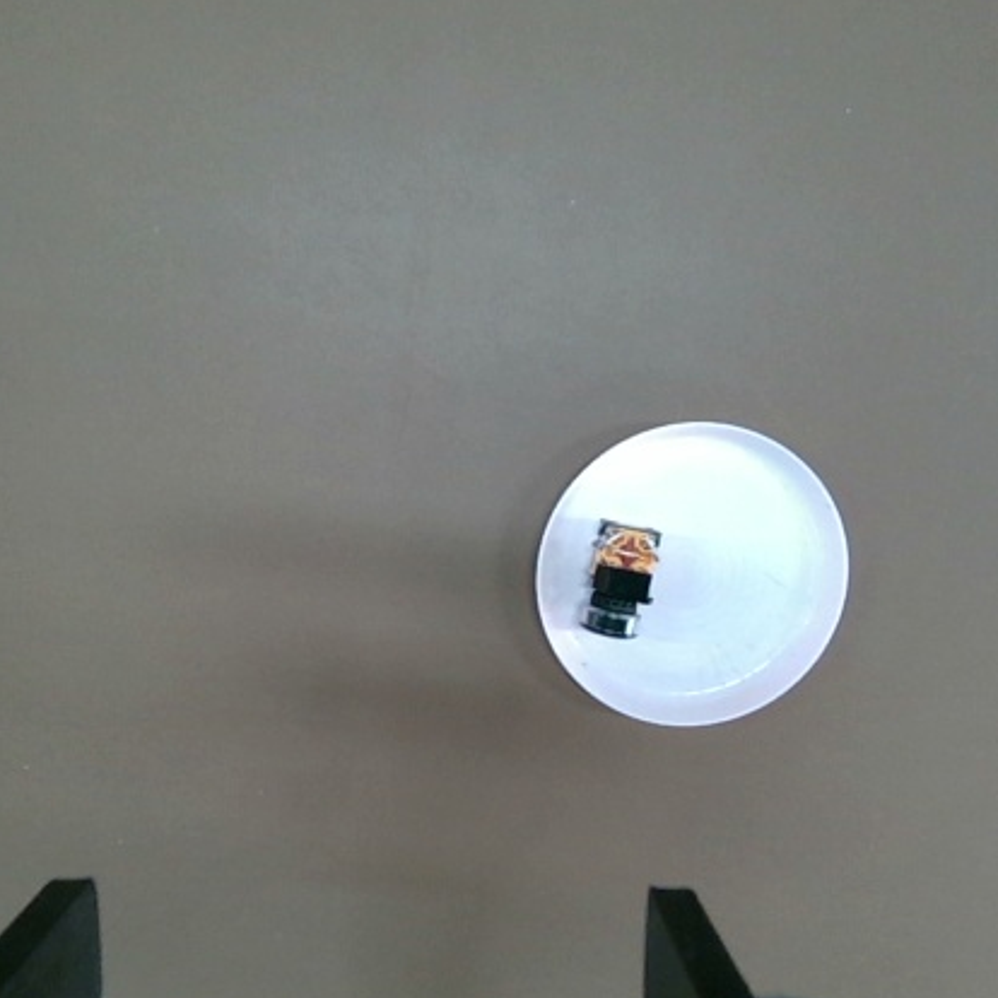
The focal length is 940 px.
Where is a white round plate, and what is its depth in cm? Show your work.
Location: (750, 584)
Edge pixels: (581, 685), (803, 463)
Apparent size = sqrt((803 - 581)^2 + (685 - 463)^2) = 314 px
Real size: about 18.5 cm
Depth = focal length * real size / apparent size = 940 * 18.5 / 314 = 55.4 cm
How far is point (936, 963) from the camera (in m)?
0.619
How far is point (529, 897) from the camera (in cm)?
61.6
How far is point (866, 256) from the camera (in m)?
0.533
